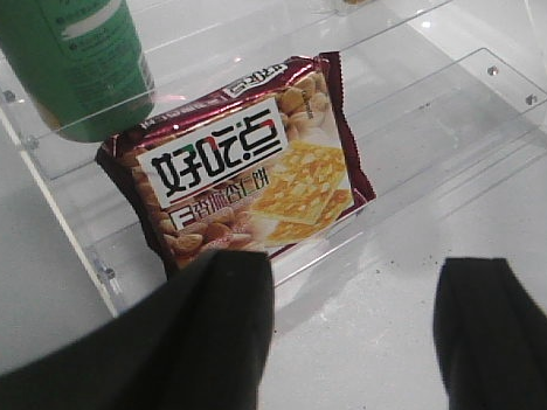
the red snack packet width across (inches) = 5.2
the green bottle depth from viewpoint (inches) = 10.5
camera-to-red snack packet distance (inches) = 12.9
